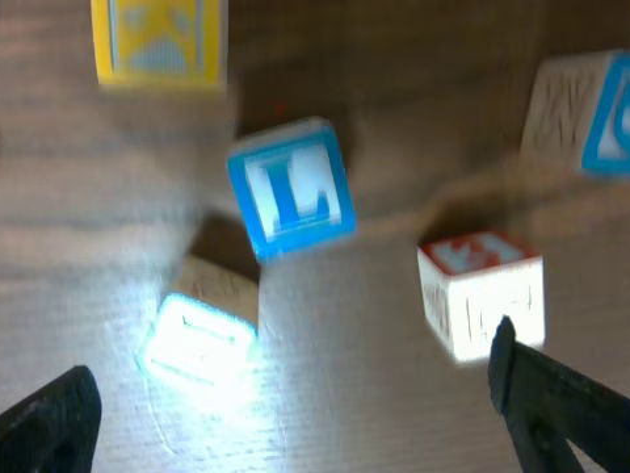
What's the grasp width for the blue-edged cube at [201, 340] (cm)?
3.0 cm
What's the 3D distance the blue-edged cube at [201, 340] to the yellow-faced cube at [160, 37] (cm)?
8.4 cm
